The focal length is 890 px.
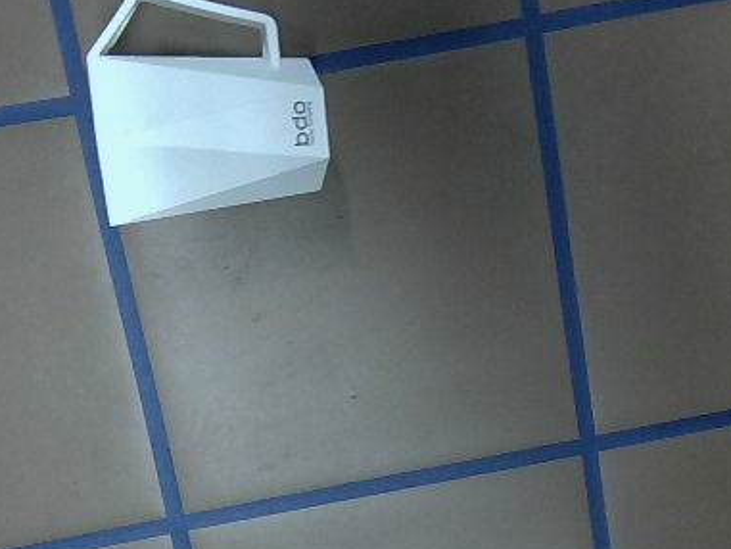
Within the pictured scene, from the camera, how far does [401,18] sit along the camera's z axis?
0.468m

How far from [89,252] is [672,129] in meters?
0.323

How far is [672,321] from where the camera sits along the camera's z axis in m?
0.512

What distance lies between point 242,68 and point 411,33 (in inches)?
4.05

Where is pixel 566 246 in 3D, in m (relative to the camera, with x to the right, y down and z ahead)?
(0.112, -0.015, 0.498)

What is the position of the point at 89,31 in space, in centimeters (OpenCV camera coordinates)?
(-14.1, -12.4, 45.2)

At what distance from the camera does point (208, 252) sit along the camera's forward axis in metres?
0.477

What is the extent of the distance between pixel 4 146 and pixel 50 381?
0.418 feet

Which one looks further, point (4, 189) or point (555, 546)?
point (555, 546)

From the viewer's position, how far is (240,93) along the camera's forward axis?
0.404 m

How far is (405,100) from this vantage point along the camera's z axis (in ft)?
1.560

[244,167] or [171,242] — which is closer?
[244,167]

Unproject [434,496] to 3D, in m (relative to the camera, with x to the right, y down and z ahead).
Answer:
(0.040, 0.129, 0.515)

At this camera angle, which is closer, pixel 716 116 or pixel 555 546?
pixel 716 116

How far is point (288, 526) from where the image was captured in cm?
50.8

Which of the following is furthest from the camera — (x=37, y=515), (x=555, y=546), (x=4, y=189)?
(x=555, y=546)

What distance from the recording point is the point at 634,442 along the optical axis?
1.712ft

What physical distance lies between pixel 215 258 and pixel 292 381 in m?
0.081

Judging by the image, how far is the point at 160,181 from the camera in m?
0.399

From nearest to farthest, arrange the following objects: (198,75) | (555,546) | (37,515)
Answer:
1. (198,75)
2. (37,515)
3. (555,546)

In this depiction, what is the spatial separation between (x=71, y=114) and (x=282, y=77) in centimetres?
12.2

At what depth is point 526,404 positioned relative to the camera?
51.1 cm

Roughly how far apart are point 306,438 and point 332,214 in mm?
128
